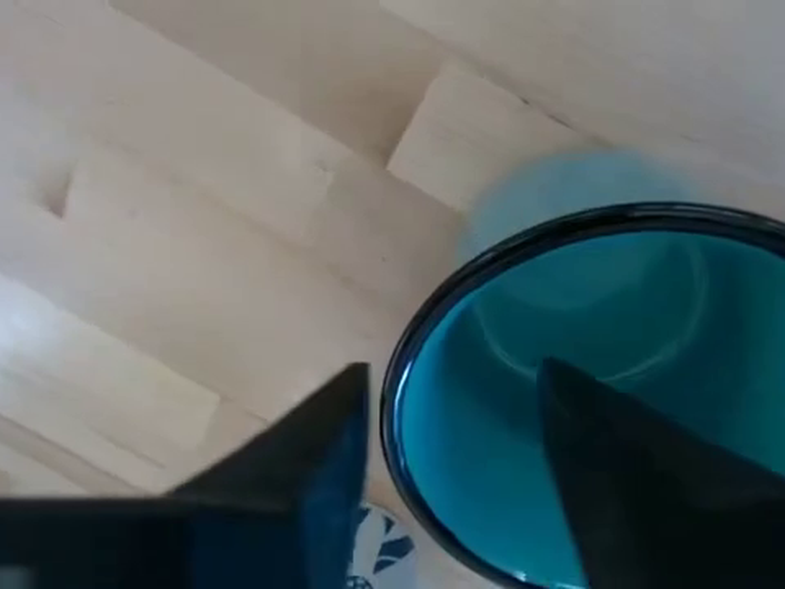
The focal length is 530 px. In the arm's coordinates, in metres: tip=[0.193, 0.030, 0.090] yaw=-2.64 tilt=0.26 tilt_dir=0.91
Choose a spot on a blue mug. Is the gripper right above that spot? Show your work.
Blue mug: pixel (730, 321)
Where the gripper would land: (498, 226)
Gap right in the picture ≈ 0.078 m
Gap up in the picture ≈ -0.019 m
Picture right, in the arm's axes = (cos(yaw), sin(yaw)) = (cos(-2.64), sin(-2.64)) = (-0.877, -0.481)
Picture up, in the arm's axes = (-sin(yaw), cos(yaw)) = (0.481, -0.877)
Move = gap right × picture right + gap up × picture up = 0.078 × (-0.877, -0.481) + (-0.019) × (0.481, -0.877) = (-0.078, -0.021) m
New position = tip + move = (0.193, 0.030) + (-0.078, -0.021) = (0.115, 0.009) m
Distance to move = √((-0.078)² + (-0.021)²) = 0.081 m
Lined up (within 0.02 m)? 0.081 ≥ 0.02, so no
